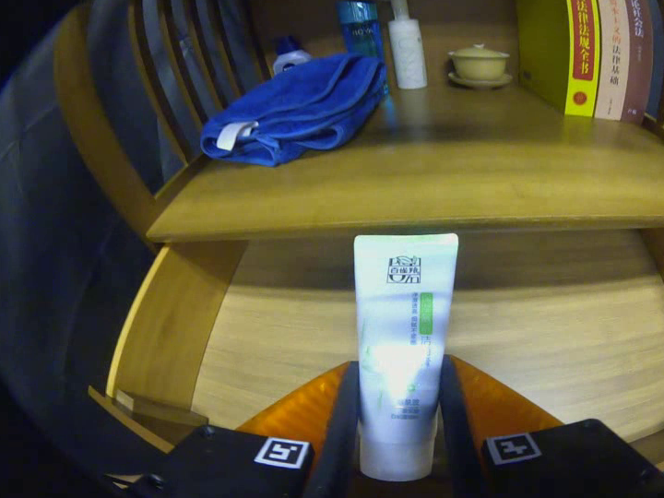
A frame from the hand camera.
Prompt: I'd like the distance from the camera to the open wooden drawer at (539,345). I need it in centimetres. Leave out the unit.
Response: 21.2

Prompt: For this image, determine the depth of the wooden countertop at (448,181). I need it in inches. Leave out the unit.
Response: 8.0

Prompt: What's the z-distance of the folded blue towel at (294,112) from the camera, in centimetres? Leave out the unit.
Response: 26.2

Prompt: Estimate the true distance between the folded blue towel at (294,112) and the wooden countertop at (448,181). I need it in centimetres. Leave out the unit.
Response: 16.6

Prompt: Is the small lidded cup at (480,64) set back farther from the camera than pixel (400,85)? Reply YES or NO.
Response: NO

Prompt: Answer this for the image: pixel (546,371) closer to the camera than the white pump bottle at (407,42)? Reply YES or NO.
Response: YES

